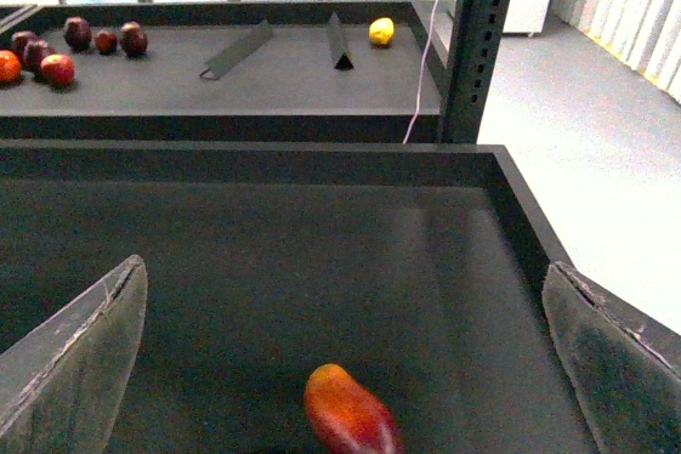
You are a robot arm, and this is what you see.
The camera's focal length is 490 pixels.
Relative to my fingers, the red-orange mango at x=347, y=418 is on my right.
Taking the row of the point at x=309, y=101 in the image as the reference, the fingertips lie below it.
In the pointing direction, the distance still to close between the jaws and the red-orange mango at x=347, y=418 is 19 cm.
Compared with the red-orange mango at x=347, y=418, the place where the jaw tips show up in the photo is higher.
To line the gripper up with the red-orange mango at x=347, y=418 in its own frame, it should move 3 cm to the right and 35 cm down.
